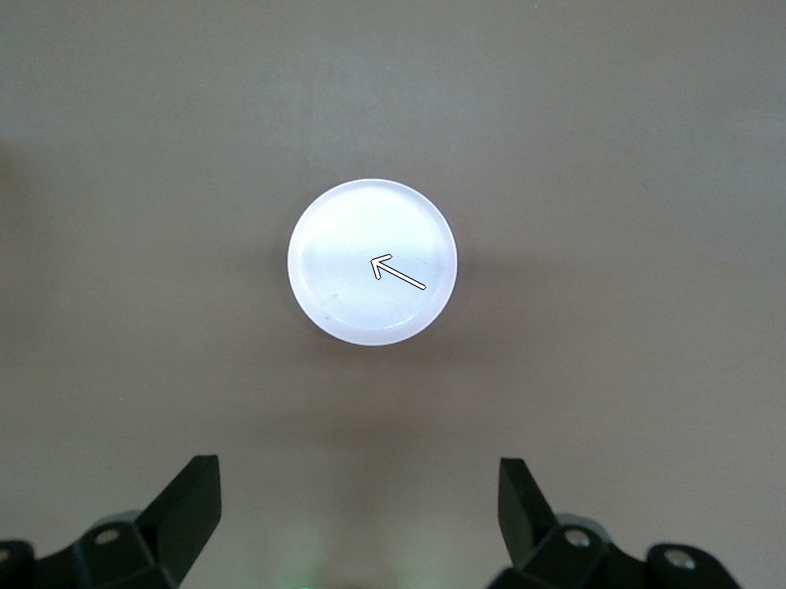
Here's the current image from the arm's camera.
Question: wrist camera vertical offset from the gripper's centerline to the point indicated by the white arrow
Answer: up 2.2 inches

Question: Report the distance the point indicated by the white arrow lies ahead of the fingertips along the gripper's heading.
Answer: 14.6 inches

